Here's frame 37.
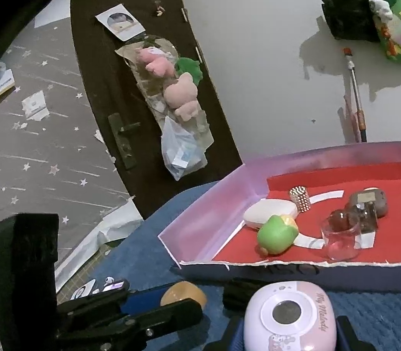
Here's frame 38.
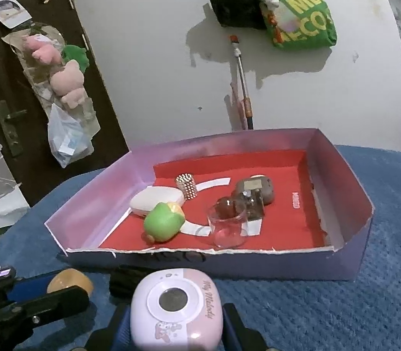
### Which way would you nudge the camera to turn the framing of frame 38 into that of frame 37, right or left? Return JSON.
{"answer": "left"}

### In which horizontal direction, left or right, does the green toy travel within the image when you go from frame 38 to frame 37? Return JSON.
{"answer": "right"}

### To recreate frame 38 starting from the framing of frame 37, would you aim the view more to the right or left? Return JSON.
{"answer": "right"}

